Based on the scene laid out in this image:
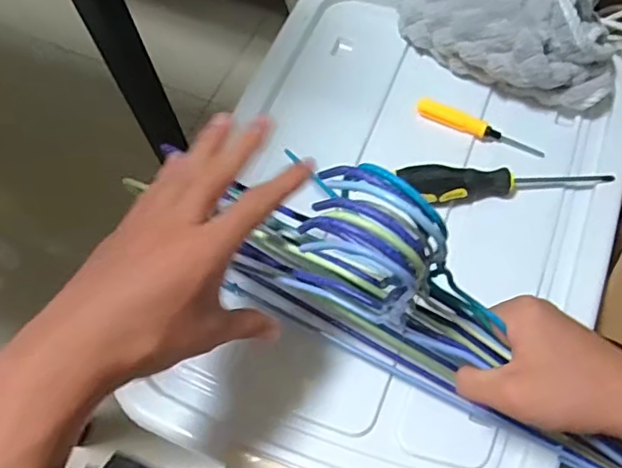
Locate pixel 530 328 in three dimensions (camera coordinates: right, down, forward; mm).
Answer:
(126, 54, 305)

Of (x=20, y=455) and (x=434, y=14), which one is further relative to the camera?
(x=434, y=14)

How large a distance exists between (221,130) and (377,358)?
20.8 centimetres

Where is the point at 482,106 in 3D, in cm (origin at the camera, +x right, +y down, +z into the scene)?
(17.4, -12.5, 56.6)

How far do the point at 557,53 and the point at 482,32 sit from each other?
0.236ft

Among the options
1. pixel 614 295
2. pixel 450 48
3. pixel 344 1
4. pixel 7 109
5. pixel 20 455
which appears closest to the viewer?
pixel 20 455

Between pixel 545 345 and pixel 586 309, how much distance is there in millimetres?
184

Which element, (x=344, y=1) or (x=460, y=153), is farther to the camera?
(x=344, y=1)

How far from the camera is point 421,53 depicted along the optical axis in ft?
1.96

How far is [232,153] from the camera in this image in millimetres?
355

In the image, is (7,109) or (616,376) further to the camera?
(7,109)

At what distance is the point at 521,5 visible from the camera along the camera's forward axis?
52.1 cm

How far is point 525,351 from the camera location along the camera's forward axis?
29.9 centimetres

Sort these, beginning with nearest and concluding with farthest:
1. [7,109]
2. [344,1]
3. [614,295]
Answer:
[614,295]
[344,1]
[7,109]

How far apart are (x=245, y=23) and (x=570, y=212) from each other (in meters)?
0.76

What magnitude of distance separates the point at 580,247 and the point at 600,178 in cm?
7.8

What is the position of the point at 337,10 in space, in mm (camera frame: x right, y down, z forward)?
(33, -224, 612)

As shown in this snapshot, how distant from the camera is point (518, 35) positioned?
1.683ft

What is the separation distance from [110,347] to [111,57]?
0.41 m

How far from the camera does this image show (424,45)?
578 millimetres

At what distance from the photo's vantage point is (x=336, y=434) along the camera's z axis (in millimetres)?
428

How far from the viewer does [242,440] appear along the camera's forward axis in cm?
43.8

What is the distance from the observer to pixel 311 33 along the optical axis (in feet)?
2.00
